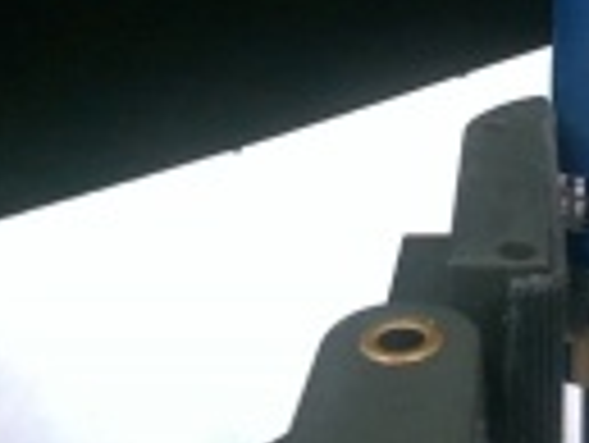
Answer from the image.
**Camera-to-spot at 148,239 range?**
Approximately 45.4 cm.

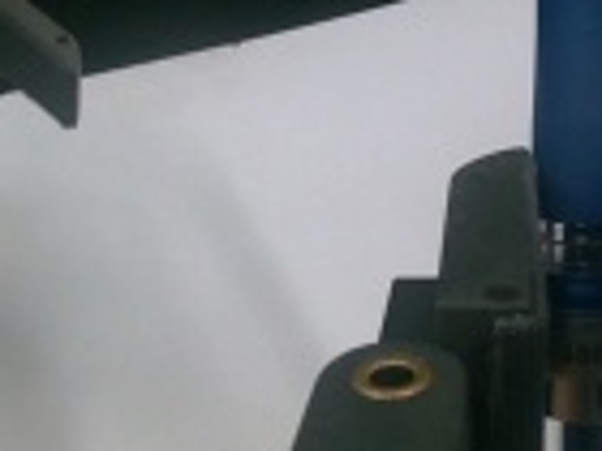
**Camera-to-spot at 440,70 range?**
Approximately 51.4 cm.

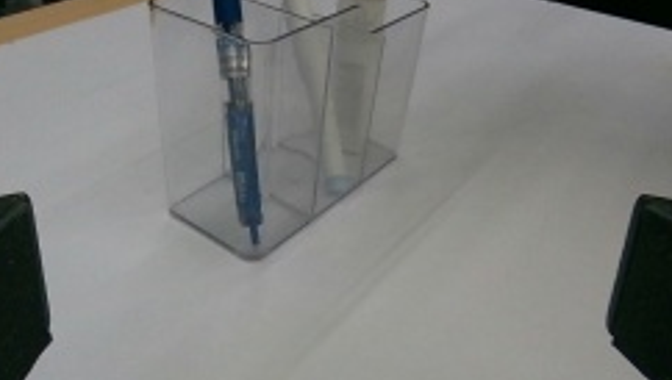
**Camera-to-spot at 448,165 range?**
Approximately 35.1 cm.

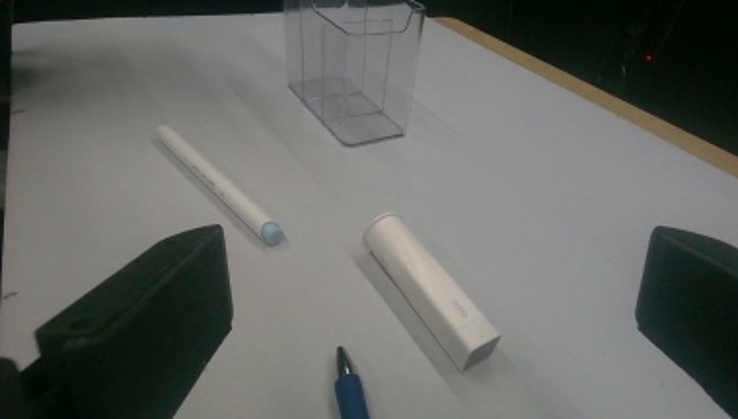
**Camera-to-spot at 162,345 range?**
Approximately 6.3 cm.

